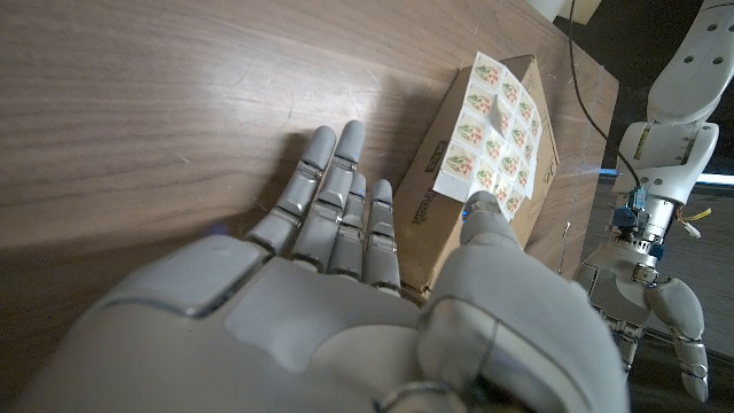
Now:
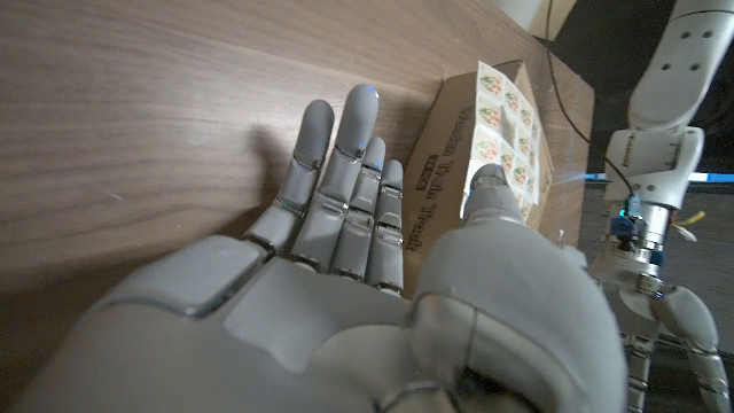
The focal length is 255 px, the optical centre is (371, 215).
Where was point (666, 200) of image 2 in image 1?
[673, 194]
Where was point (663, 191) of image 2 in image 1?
[671, 185]
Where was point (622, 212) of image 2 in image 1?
[627, 204]
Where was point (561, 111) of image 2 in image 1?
[578, 103]
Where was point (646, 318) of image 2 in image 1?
[638, 306]
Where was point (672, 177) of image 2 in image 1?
[682, 172]
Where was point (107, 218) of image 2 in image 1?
[178, 176]
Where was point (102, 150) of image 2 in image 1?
[176, 122]
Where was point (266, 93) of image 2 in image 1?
[300, 78]
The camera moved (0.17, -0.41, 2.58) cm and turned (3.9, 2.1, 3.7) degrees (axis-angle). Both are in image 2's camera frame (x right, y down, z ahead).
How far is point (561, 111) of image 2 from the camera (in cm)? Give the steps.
Same point in image 1: (578, 103)
Lens distortion: small, but non-square pixels can throw off triangulation
Depth by eye ≈ 52.4 cm
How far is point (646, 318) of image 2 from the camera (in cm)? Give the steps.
Same point in image 1: (638, 306)
Lens distortion: small, but non-square pixels can throw off triangulation
Depth by eye ≈ 32.8 cm
